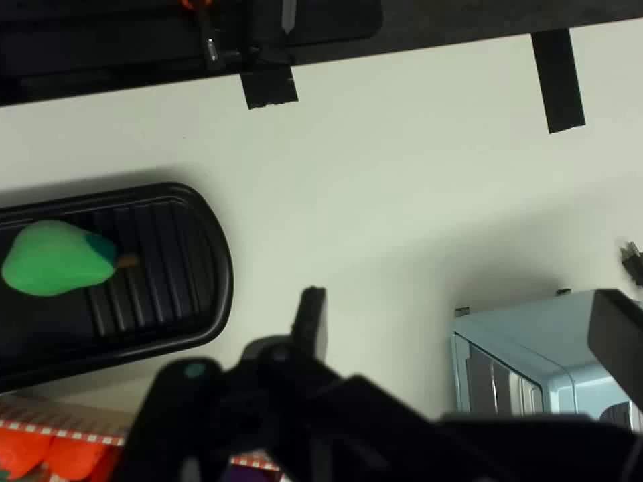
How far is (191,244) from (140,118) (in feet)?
0.403

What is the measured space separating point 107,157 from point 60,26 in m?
0.115

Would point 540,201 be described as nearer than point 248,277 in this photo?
No

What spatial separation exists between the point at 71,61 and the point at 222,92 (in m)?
0.127

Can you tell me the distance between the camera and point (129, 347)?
464mm

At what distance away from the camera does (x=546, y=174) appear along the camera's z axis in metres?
0.546

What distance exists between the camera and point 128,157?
465mm

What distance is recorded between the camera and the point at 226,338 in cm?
49.9

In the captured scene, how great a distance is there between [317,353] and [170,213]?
0.375m

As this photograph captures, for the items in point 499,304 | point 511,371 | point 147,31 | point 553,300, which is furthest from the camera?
point 499,304

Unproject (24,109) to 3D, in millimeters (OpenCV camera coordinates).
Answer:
(-253, -113, 446)

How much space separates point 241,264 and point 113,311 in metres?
0.122

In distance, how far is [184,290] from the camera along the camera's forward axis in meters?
0.483

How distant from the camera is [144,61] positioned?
45.8 centimetres

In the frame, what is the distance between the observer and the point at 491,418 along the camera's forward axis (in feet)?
0.312

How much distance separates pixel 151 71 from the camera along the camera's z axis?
462mm

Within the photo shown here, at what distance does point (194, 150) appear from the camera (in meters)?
0.475

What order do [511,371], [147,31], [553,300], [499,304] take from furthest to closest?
1. [499,304]
2. [553,300]
3. [147,31]
4. [511,371]

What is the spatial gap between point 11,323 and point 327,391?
18.00 inches

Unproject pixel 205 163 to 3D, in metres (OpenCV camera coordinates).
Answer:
(-0.109, -0.073, 0.478)

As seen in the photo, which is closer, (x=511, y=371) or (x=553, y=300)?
(x=511, y=371)

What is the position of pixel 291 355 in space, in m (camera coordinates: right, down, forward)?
(-0.007, 0.027, 0.116)

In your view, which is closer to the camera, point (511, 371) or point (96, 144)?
point (511, 371)
